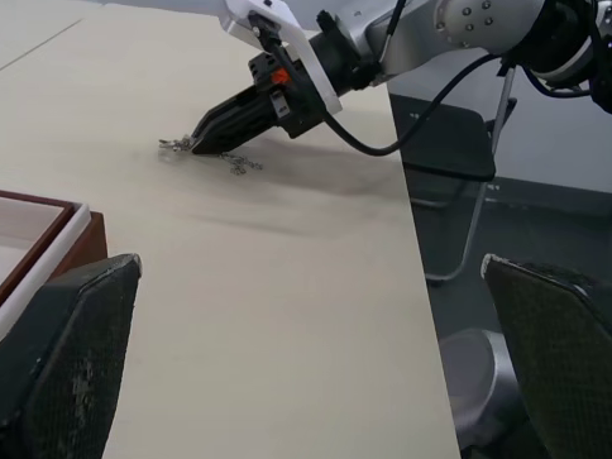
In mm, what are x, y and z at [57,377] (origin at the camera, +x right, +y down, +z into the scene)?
(-31, 19, 60)

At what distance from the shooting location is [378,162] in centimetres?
41.0

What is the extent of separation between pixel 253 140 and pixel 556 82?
0.759 ft

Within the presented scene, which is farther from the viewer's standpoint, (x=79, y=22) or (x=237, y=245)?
(x=79, y=22)

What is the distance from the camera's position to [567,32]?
0.34 meters

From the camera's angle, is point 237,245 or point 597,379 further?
point 237,245

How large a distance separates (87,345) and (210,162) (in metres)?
0.32

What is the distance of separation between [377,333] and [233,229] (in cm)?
11.3

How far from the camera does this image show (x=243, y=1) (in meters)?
0.30

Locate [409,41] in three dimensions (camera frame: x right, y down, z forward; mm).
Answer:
(70, -129, 344)

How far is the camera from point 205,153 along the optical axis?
0.39 m

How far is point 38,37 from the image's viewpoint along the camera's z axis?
559 mm

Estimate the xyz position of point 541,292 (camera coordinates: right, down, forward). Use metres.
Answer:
(0.039, 0.010, 0.085)

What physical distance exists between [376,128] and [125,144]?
219 mm

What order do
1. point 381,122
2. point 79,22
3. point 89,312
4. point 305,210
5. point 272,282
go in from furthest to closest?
point 79,22
point 381,122
point 305,210
point 272,282
point 89,312

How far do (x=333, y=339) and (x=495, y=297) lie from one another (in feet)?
0.54

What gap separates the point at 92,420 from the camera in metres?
0.07

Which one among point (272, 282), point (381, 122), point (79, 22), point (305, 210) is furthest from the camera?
point (79, 22)

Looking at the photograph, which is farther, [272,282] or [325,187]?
[325,187]

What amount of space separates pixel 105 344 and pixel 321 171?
32.1cm

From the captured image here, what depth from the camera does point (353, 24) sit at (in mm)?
347

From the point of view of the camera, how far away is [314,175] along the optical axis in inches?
15.04

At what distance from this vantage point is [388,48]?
1.136ft
